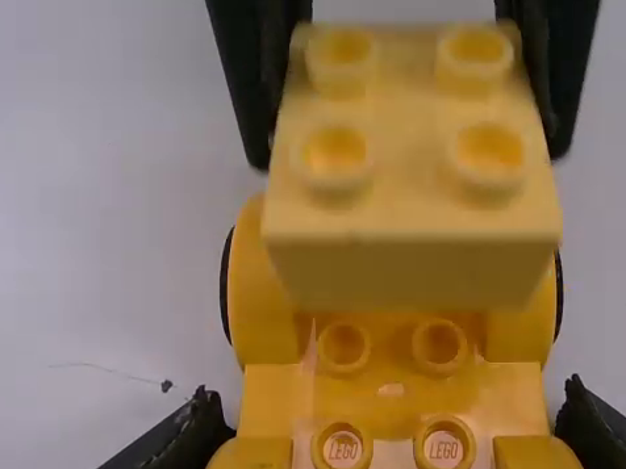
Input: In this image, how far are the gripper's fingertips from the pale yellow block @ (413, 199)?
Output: Approx. 5.3 centimetres
